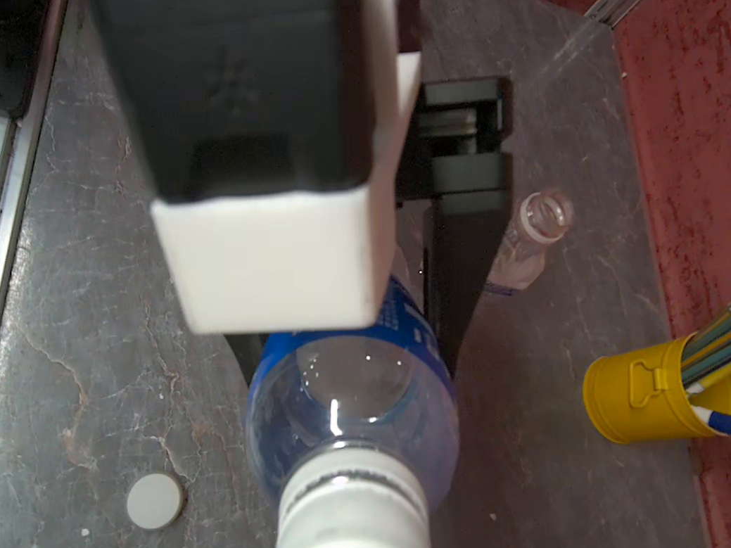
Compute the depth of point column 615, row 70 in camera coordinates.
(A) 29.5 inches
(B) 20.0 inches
A

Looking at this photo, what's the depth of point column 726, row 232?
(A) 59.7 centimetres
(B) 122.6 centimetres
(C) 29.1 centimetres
A

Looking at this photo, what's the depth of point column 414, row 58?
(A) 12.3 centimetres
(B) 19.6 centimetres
A

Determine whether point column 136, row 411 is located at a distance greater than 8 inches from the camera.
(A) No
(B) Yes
B

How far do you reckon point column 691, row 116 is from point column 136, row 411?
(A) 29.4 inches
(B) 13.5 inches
A

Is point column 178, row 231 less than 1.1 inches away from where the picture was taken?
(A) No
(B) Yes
A

